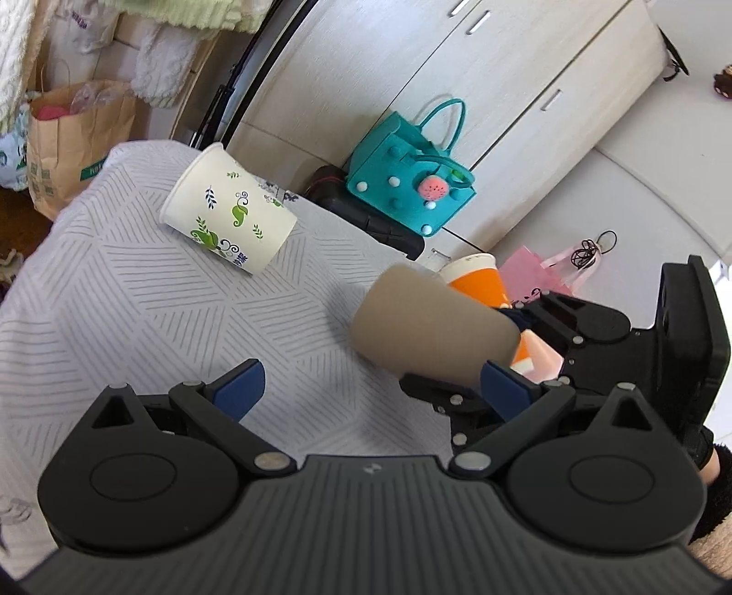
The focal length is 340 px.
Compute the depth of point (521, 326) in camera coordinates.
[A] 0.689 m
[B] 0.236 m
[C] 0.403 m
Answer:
B
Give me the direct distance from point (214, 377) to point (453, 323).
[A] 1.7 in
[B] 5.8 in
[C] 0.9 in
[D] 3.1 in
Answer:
B
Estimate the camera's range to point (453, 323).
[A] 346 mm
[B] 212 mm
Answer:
B
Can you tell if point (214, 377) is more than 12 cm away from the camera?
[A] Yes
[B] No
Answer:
A
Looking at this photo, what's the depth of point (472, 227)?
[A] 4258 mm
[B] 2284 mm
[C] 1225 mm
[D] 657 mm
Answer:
C
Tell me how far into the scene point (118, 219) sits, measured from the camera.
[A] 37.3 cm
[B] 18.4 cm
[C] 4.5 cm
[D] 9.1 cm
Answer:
B
